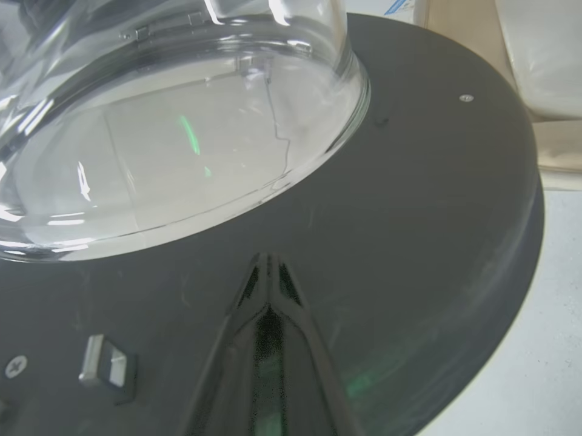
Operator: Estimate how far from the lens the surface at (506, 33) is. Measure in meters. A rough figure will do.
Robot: Measured from the camera, the surface at (506, 33) is 0.33 m away.
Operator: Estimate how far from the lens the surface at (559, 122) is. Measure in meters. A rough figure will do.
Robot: Measured from the camera, the surface at (559, 122) is 0.31 m away.
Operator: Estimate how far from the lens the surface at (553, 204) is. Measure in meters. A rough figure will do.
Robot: Measured from the camera, the surface at (553, 204) is 0.44 m away.
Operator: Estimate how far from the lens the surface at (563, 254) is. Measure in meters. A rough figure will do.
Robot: Measured from the camera, the surface at (563, 254) is 0.44 m away.
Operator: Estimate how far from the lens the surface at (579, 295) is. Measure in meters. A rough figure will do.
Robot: Measured from the camera, the surface at (579, 295) is 0.43 m away.
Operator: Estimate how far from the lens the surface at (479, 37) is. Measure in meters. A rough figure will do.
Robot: Measured from the camera, the surface at (479, 37) is 0.34 m away.
